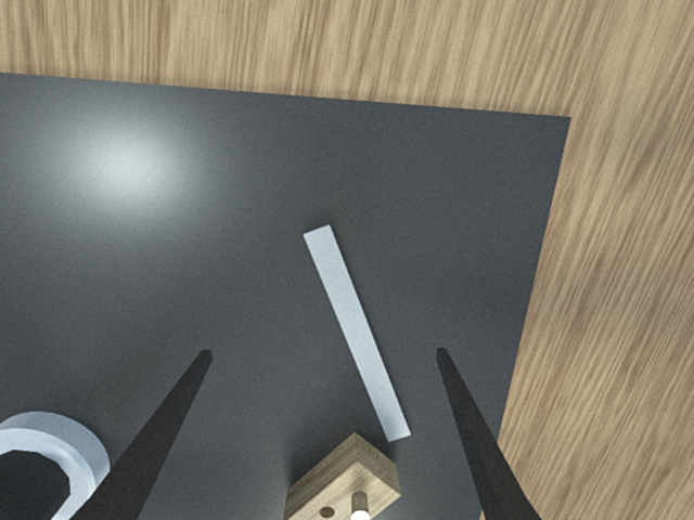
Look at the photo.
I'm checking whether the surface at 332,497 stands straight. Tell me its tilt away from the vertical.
90°.
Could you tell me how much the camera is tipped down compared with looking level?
74°.
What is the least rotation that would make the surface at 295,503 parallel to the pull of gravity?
0°.
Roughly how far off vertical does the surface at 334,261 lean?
90°.
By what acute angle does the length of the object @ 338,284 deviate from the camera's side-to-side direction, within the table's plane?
70°.
